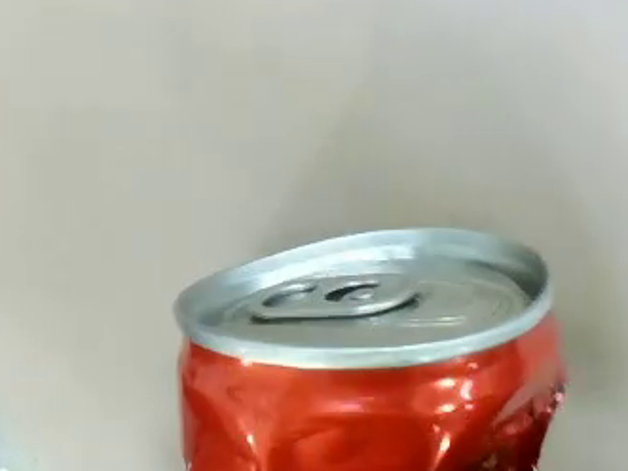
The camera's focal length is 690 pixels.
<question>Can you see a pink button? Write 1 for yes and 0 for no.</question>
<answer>0</answer>
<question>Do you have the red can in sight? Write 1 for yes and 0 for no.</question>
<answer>1</answer>
